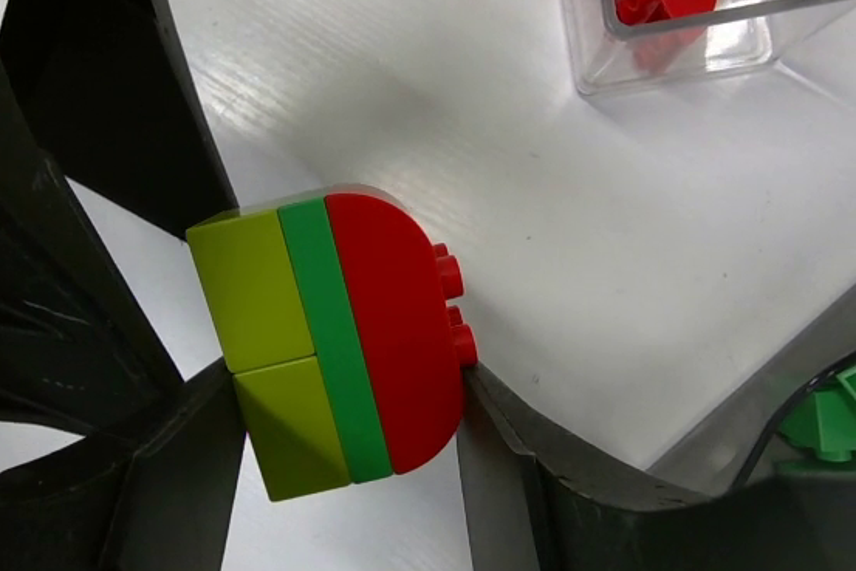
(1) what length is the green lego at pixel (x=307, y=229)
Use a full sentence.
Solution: The actual length of the green lego at pixel (x=307, y=229) is close to 61 mm.
